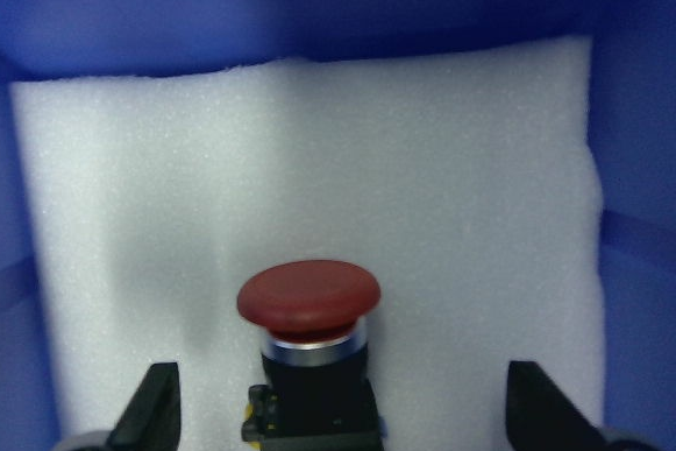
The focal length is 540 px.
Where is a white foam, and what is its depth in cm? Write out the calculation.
Pixel: (279, 154)
Edge pixels: (43, 287), (597, 241)
Apparent span = sqrt((597 - 43)**2 + (287 - 241)**2) = 556 px
Actual span ~ 17.1 cm
Distance from the camera = focal length * actual span / apparent span = 540 * 17.1 / 556 = 16.6 cm
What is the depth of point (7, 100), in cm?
15.9
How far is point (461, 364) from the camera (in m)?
0.170
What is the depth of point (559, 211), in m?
0.163
